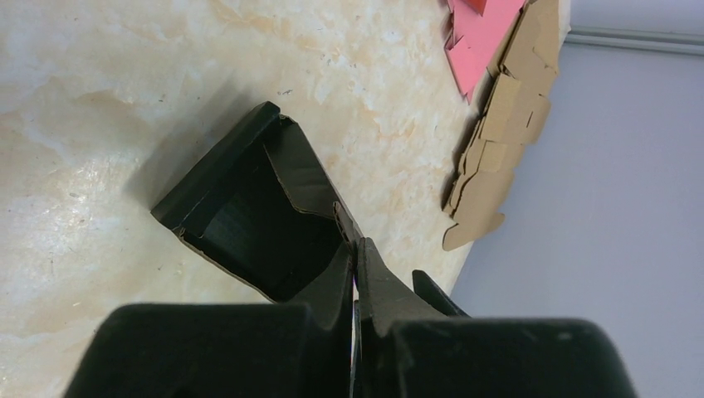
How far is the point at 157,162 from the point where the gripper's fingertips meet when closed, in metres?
0.107

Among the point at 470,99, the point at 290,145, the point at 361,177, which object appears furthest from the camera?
the point at 470,99

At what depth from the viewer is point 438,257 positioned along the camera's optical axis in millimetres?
574

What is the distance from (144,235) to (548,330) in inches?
7.68

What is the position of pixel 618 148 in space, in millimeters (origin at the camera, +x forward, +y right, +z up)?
(675, 495, 96)

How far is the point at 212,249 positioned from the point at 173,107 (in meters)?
0.081

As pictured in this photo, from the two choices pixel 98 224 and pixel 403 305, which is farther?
pixel 98 224

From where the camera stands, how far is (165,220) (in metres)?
0.173

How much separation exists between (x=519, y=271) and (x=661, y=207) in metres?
0.262

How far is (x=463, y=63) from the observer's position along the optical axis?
0.384 metres

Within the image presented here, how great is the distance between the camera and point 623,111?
0.685 m

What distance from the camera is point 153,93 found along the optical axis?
161 mm

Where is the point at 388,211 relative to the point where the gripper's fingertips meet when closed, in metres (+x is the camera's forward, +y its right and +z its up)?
(0.235, 0.033, 0.007)

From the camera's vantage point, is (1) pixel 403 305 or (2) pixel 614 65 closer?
(1) pixel 403 305

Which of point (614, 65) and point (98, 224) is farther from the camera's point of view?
point (614, 65)

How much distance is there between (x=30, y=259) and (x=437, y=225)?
0.445 metres

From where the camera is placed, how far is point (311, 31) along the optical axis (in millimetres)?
219

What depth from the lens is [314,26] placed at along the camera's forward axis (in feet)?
0.720

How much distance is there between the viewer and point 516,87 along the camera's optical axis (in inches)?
19.50

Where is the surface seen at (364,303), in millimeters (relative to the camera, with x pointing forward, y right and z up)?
(83, 2, -24)

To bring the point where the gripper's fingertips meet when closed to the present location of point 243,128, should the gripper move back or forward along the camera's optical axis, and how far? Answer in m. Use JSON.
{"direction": "forward", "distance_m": 0.046}

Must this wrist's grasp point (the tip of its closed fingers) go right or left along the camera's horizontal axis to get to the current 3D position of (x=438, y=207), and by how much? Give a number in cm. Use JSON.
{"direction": "right", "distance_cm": 11.1}

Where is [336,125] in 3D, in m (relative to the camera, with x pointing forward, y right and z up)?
(0.268, -0.016, 0.055)

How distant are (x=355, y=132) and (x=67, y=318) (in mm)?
213

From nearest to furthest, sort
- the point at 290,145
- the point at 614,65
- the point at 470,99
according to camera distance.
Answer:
the point at 290,145 < the point at 470,99 < the point at 614,65

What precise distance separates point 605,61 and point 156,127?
0.852 m

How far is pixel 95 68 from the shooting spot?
0.141 m
